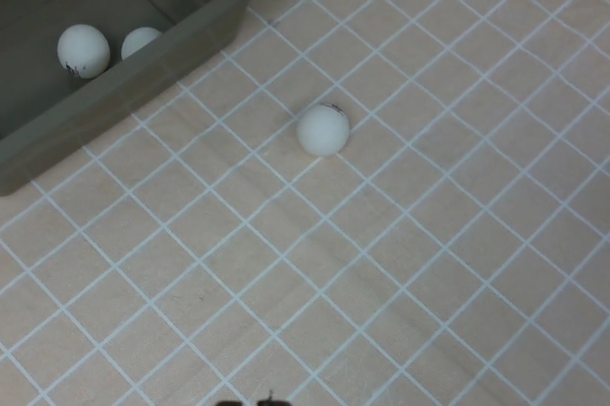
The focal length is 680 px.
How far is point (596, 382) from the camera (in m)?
0.48
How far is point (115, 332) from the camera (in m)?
0.48
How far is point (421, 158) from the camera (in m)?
0.54
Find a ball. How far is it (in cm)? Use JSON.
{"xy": [80, 48], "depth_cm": 52.2}
